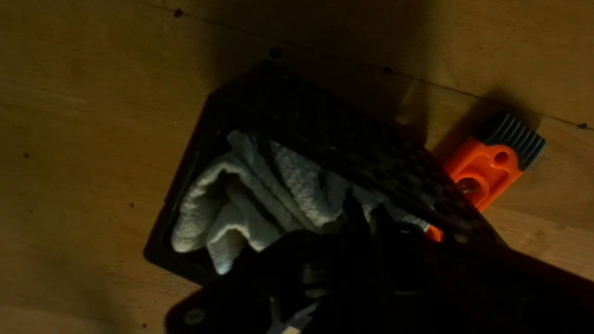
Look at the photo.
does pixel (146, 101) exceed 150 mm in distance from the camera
Yes.

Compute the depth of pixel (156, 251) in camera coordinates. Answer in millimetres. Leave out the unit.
168

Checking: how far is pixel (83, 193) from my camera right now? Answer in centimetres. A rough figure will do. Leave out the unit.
30

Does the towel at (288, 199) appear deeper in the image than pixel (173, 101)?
No.

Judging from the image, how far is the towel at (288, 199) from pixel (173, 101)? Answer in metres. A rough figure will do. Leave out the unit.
0.14

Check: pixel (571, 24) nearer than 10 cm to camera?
No.

